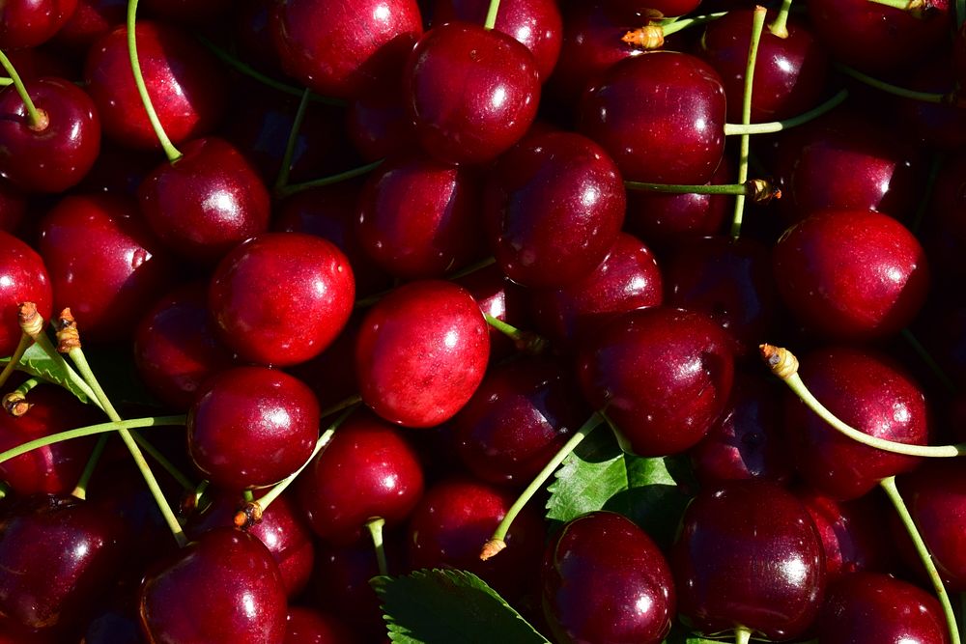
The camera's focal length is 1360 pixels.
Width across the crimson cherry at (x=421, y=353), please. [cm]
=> To fit around the crimson cherry at (x=421, y=353), the fingers should spread 2 centimetres.
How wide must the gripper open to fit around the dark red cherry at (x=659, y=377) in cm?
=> To grasp the dark red cherry at (x=659, y=377), the gripper must open about 2 centimetres.
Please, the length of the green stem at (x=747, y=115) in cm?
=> The length of the green stem at (x=747, y=115) is about 4 centimetres.
